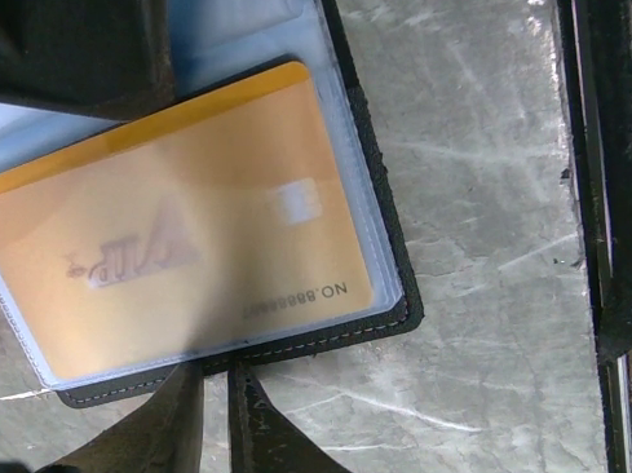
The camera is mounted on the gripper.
Relative to my fingers, the gold card is on my left.
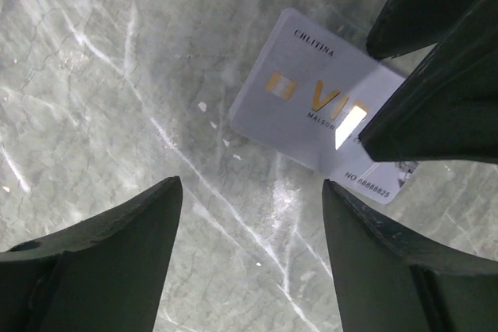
Relative to my fingers, the card is on my right.
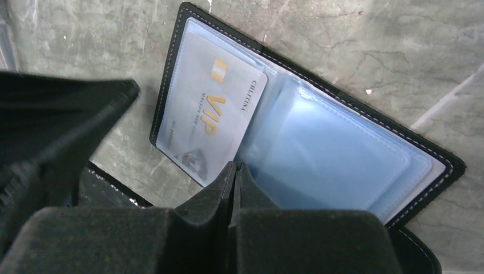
Relative to my fingers, the black cover at column 454, row 165 is on my right.
